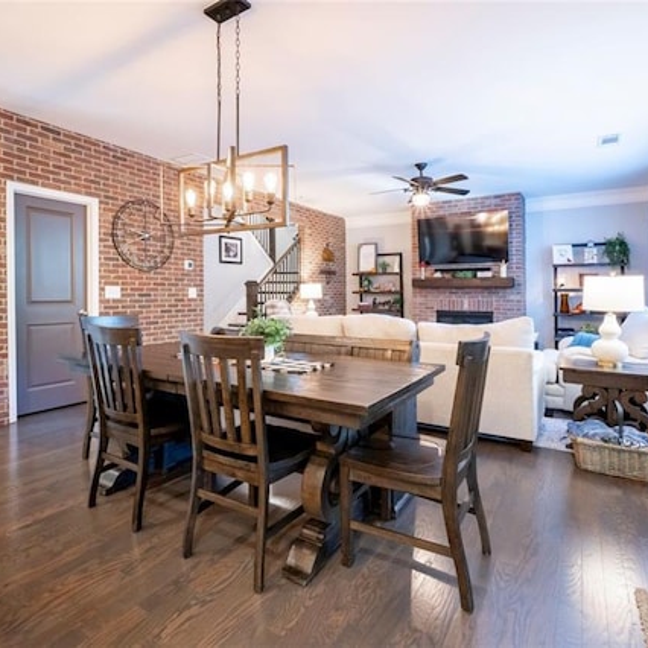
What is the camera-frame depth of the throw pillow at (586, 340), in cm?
497.3
